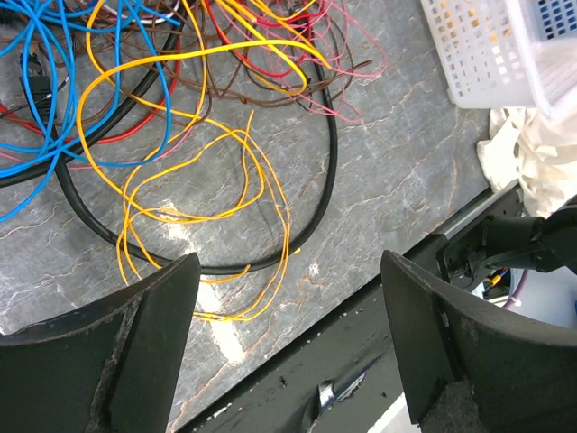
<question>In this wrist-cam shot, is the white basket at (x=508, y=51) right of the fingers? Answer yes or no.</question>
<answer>Yes</answer>
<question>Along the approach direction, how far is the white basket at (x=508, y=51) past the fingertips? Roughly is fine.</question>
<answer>25 centimeters</answer>
